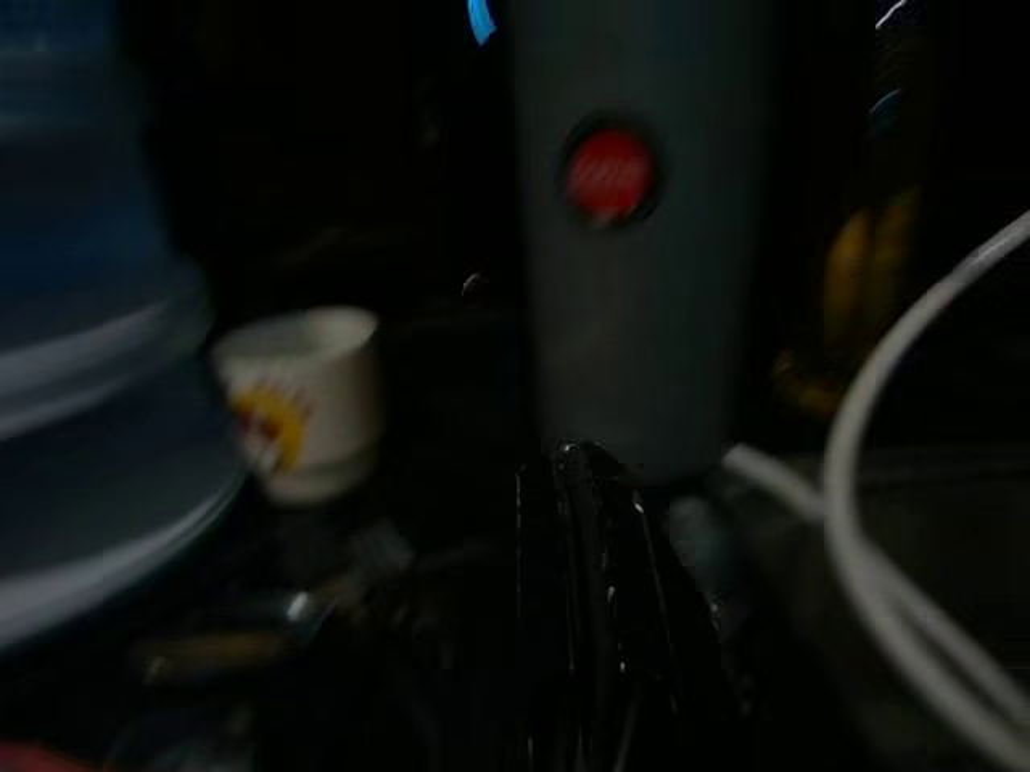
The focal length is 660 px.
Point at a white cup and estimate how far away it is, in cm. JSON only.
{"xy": [298, 373], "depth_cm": 30.4}
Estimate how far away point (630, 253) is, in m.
0.28
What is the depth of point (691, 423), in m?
0.33
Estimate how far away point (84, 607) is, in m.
0.26
